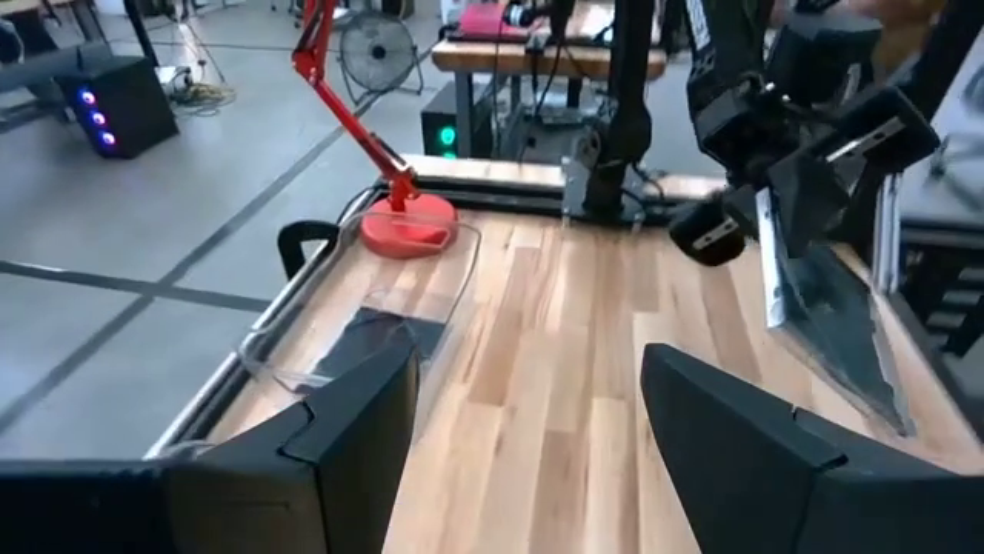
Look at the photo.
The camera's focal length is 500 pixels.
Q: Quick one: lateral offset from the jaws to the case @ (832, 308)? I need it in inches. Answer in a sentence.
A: Lining my fingers up with the case @ (832, 308) takes a sideways move of 8.0 in right.
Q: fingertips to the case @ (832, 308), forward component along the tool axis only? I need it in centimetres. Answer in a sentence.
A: Measured along the approach axis, the fingertips are short of the case @ (832, 308) by 19.4 cm.
